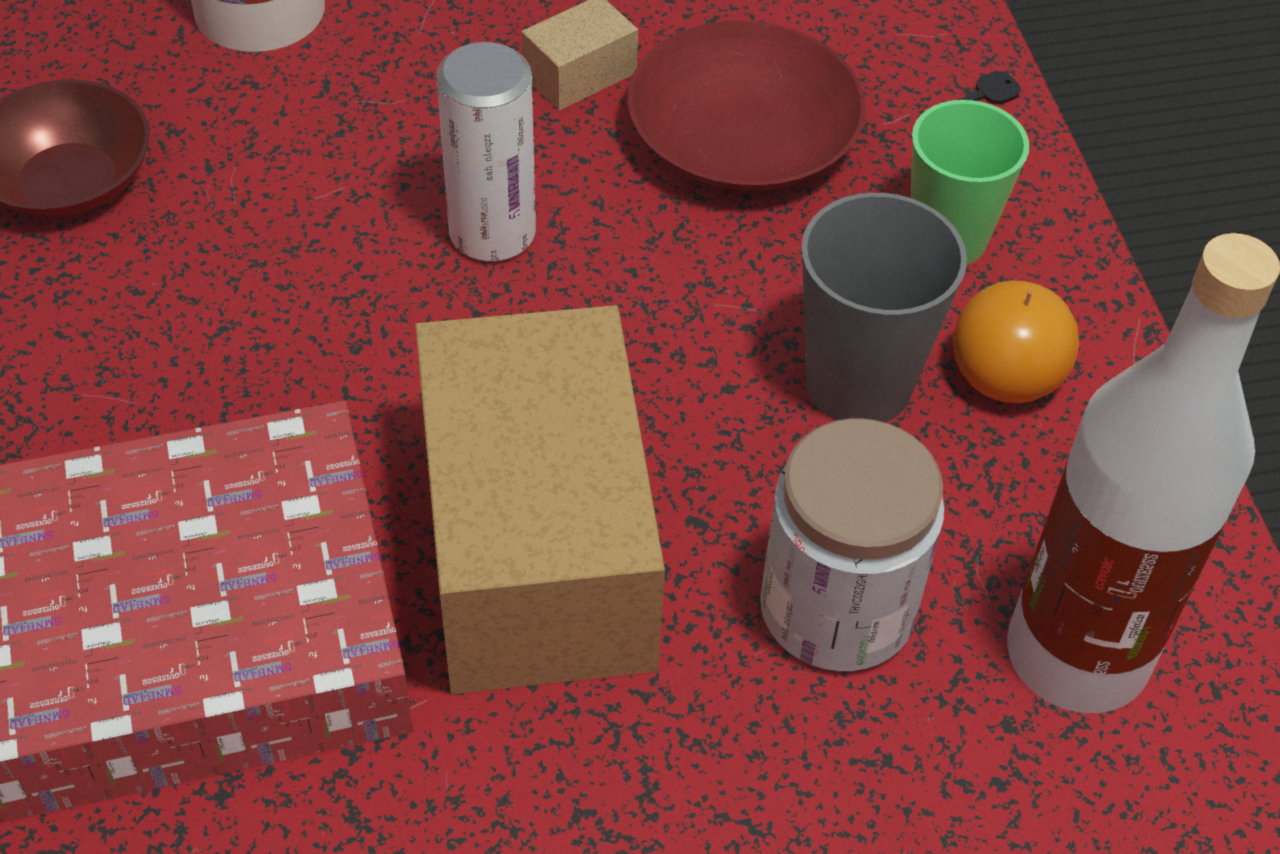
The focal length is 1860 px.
Judging by the image, how wide do you think the can is? Use mm. Tell me briefly. -> About 52mm across.
distance camera the can
Use mm. Tell me briefly. -> 1055mm from the camera.
please estimate depth for the key
Use mm. Tell me briefly. -> Looks like 1235mm.
